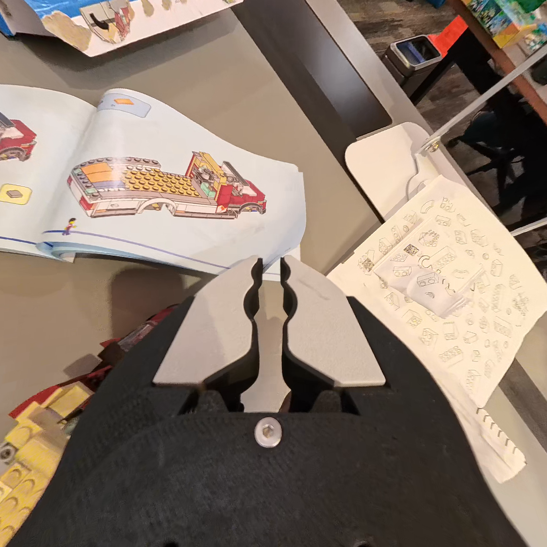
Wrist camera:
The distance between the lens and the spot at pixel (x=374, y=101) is 0.31 metres.
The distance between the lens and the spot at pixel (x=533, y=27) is 0.91 metres.
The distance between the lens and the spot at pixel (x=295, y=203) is 0.21 metres.
